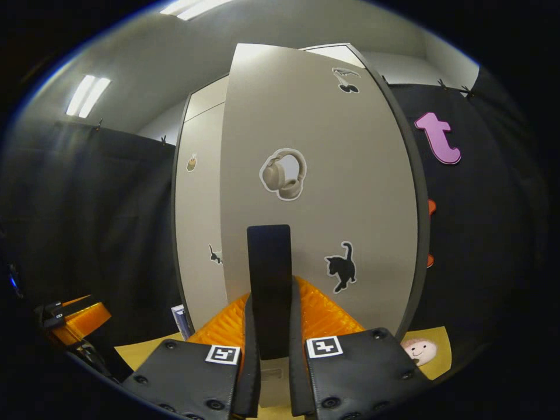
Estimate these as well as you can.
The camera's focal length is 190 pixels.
further back: pixel (377, 136) or pixel (312, 333) - Pixel (377, 136)
further back: pixel (338, 217) or pixel (238, 343) - Pixel (338, 217)
pixel (402, 224) distance to camera - 18.0 cm
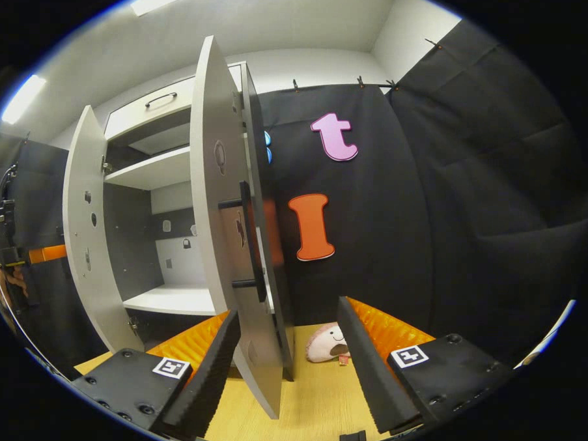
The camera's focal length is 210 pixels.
further back: pixel (301, 143) or pixel (170, 189) - Pixel (301, 143)
further back: pixel (371, 235) or pixel (178, 311) - Pixel (371, 235)
pixel (365, 332) distance to camera - 9.2 cm
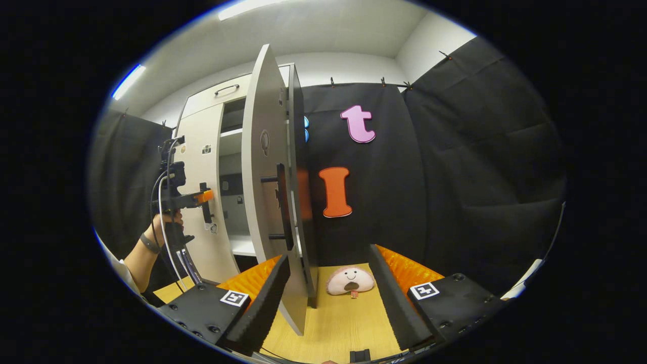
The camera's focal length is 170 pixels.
further back: pixel (296, 181) or pixel (438, 152) - Pixel (438, 152)
further back: pixel (190, 155) or pixel (263, 153) - Pixel (190, 155)
pixel (204, 275) distance to camera - 40.5 cm
